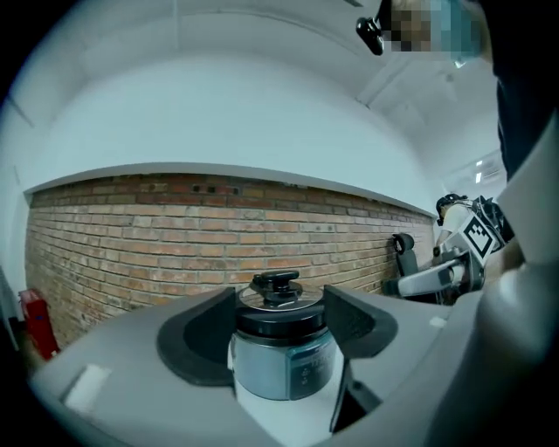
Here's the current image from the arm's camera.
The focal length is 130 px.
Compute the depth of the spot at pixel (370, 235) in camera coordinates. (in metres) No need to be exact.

0.85 metres.

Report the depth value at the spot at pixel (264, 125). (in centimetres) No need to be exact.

58 centimetres.

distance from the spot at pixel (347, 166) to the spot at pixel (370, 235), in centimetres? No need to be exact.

52 centimetres.

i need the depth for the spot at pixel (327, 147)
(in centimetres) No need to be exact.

69 centimetres.

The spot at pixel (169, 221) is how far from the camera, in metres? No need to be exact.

0.50 metres.

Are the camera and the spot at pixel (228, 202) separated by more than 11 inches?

Yes.

